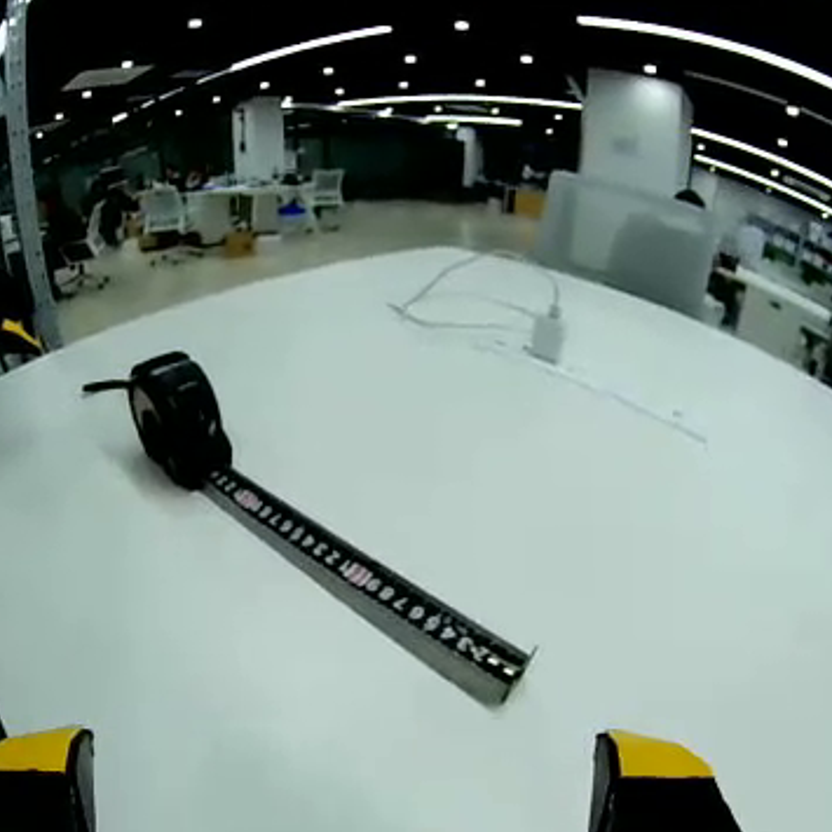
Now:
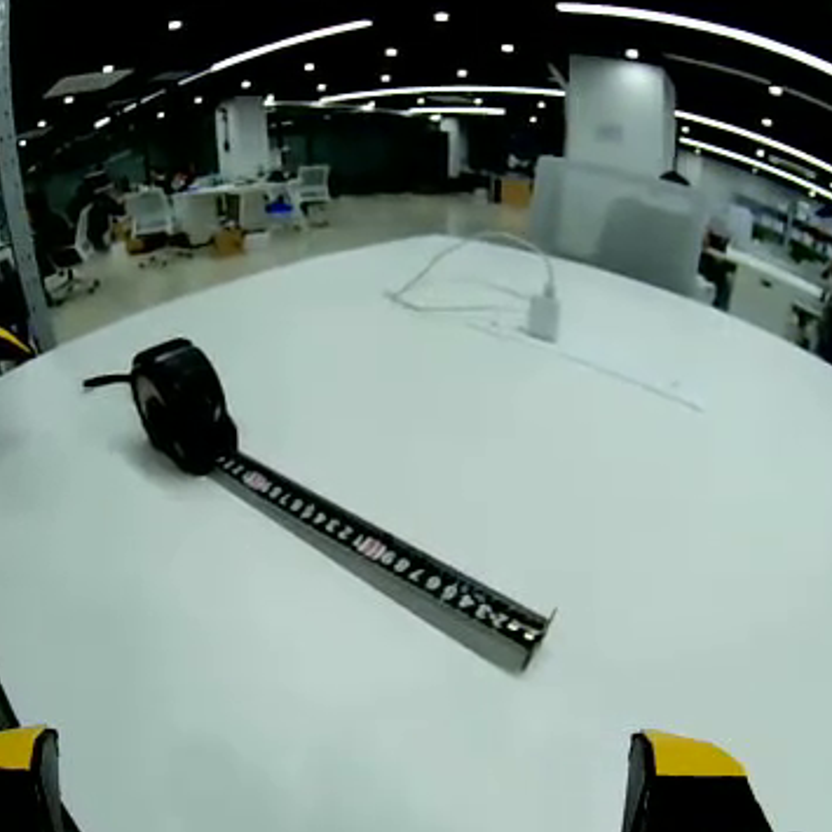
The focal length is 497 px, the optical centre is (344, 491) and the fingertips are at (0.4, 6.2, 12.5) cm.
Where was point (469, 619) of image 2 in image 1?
[450, 651]
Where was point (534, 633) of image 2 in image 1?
[514, 668]
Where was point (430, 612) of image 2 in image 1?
[411, 642]
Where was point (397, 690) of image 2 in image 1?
[374, 718]
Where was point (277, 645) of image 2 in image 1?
[259, 667]
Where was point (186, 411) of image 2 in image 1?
[180, 426]
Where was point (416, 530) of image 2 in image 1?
[403, 557]
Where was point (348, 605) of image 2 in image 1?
[331, 630]
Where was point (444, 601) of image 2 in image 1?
[426, 631]
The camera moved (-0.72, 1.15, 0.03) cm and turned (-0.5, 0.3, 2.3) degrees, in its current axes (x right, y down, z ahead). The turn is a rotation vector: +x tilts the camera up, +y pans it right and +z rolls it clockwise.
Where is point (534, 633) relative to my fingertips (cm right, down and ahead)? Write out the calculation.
In image 1: (514, 668)
Lens distortion: too large to triangulate
Estimated depth ≈ 21.1 cm
Right of the camera ≈ 8.8 cm
Down from the camera ≈ 6.6 cm
Offset = (right, down, depth) - fingertips = (8.8, 6.6, 21.1) - (0.4, 6.2, 12.5) = (8.4, 0.4, 8.6) cm
Is that point where the fingertips would close? no
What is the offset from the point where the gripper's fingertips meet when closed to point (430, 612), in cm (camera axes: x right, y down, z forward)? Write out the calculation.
In image 1: (411, 642)
Lens distortion: too large to triangulate
Estimated depth ≈ 23.8 cm
Right of the camera ≈ 4.2 cm
Down from the camera ≈ 6.0 cm
Offset = (right, down, depth) - fingertips = (4.2, 6.0, 23.8) - (0.4, 6.2, 12.5) = (3.8, -0.2, 11.3) cm
Is that point where the fingertips would close? no
